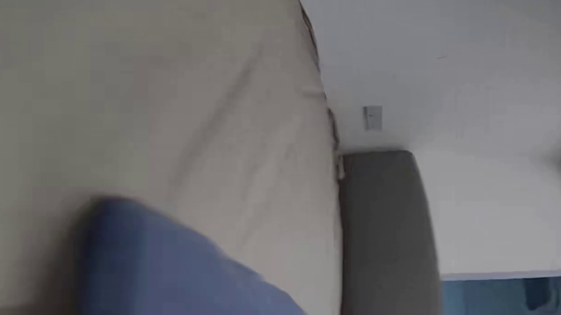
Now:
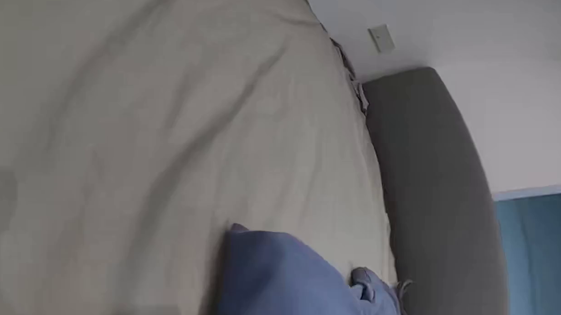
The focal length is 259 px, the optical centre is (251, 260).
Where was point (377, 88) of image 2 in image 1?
[356, 164]
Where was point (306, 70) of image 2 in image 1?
[308, 149]
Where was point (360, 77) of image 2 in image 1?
[344, 149]
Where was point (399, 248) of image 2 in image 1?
[346, 313]
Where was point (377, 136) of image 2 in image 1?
[345, 207]
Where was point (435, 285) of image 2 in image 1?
out of view
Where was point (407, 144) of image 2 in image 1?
[372, 220]
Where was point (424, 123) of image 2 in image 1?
[391, 203]
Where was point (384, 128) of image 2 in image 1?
[354, 201]
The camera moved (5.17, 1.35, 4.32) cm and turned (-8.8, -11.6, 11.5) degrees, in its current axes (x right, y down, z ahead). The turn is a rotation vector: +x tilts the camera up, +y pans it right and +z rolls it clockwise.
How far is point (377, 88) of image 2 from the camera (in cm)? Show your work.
Match in image 1: (356, 164)
Lens distortion: too large to triangulate
Depth ≈ 113.1 cm
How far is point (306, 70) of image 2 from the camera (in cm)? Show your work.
Match in image 1: (308, 149)
Lens distortion: too large to triangulate
Depth ≈ 35.7 cm
